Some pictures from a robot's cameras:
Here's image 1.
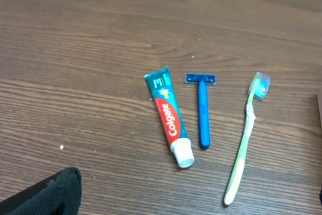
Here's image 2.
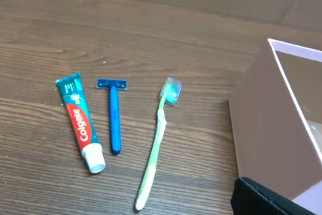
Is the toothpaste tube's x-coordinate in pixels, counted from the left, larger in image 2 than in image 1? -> no
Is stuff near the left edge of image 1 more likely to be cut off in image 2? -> yes
